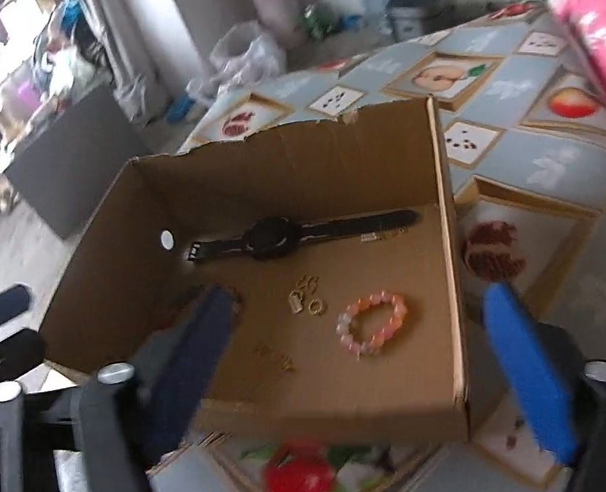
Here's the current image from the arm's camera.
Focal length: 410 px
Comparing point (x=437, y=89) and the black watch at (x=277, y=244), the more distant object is point (x=437, y=89).
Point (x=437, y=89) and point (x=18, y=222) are 83.9 inches apart.
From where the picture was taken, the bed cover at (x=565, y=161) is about 12.0 inches away.
